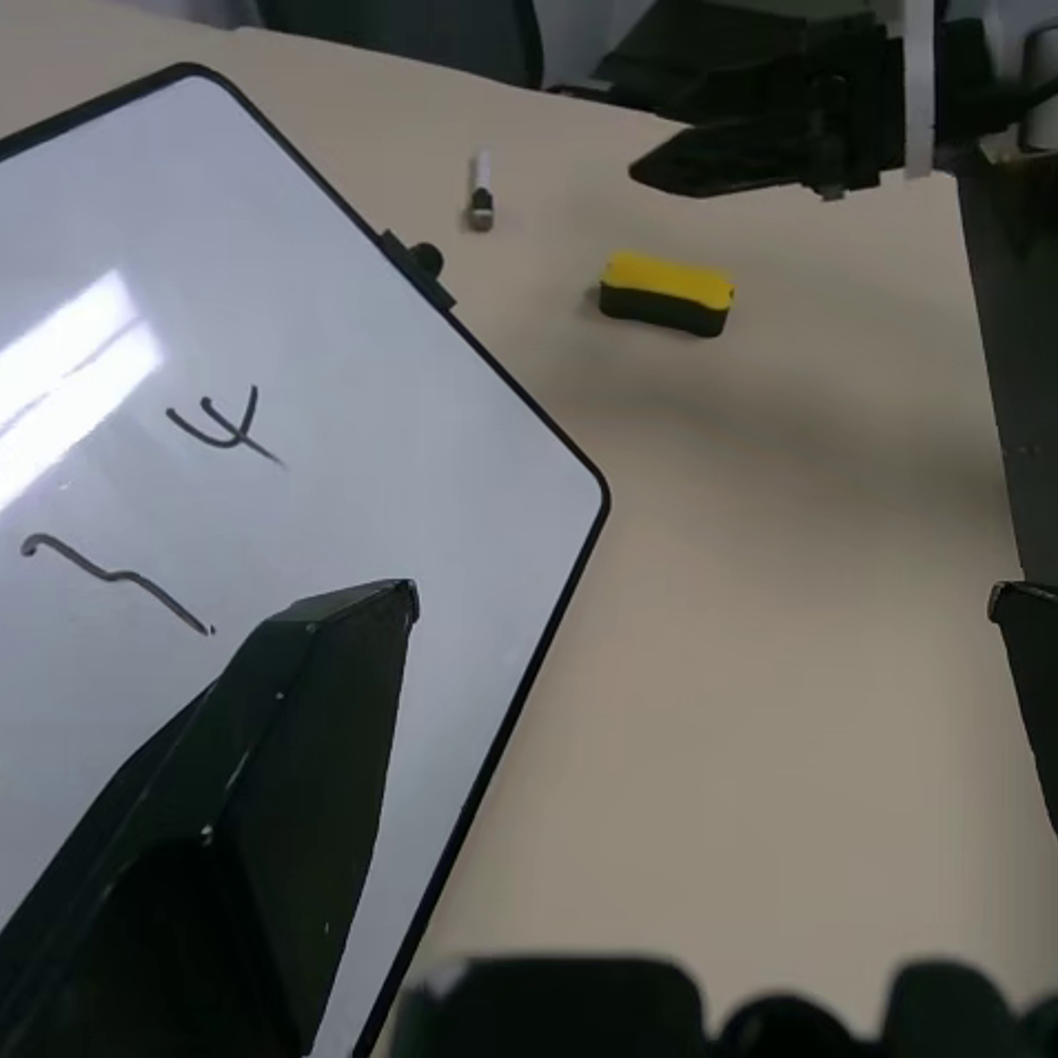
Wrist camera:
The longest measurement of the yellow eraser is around 2.6 in.
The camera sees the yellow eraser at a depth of 17.1 in.
